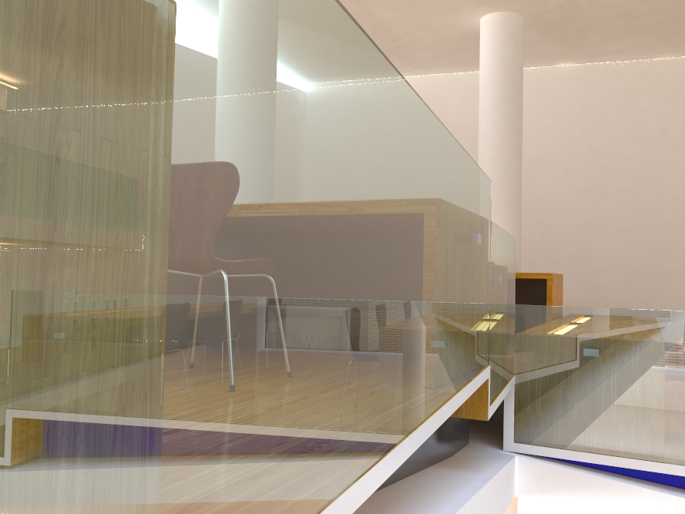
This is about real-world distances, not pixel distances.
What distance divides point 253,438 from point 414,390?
82 centimetres

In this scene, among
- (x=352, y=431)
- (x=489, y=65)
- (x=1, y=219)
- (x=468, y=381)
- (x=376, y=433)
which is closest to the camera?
(x=1, y=219)

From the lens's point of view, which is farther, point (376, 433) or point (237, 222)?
point (376, 433)

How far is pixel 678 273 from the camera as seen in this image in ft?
24.8

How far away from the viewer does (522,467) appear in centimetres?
377

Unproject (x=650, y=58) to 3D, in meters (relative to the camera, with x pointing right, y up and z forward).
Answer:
(3.46, 2.23, 7.73)

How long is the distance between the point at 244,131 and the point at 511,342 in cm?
317

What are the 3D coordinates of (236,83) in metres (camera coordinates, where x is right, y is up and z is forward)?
(-0.11, 0.19, 0.74)

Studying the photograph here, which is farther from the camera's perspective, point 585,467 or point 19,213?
point 585,467

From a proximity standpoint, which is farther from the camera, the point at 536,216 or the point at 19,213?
the point at 536,216

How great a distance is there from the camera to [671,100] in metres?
7.66

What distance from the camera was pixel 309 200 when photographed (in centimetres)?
94

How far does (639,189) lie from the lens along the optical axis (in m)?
7.75

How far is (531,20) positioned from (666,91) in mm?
1970

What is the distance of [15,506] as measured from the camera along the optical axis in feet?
1.48

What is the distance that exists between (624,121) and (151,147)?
26.7 ft

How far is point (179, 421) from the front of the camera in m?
0.64

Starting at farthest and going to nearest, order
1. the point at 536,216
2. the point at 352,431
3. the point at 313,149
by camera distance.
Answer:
the point at 536,216 > the point at 352,431 > the point at 313,149

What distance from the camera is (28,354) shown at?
0.46 metres

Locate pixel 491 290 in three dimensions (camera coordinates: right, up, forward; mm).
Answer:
(634, -144, 2914)

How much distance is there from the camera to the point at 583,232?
7973 millimetres

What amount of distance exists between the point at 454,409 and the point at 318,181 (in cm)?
126

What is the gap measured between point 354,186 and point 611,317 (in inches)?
114
